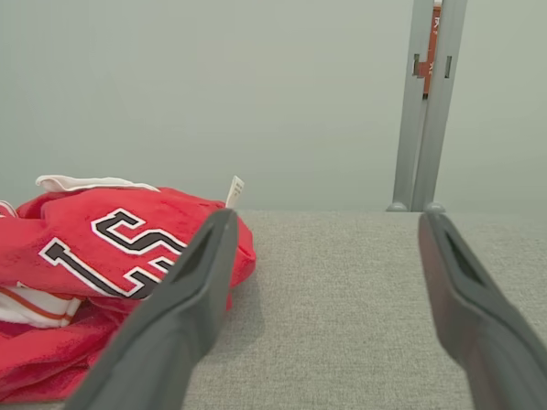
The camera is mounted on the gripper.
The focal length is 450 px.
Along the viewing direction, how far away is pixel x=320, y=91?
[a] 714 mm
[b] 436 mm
[a]
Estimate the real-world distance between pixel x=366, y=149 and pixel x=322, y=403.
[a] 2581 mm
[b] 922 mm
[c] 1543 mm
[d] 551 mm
[d]
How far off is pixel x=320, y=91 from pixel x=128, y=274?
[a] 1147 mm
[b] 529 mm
[b]
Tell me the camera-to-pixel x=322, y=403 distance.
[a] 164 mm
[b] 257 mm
[b]
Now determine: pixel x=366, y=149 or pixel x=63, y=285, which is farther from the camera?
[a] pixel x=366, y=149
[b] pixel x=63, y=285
[a]
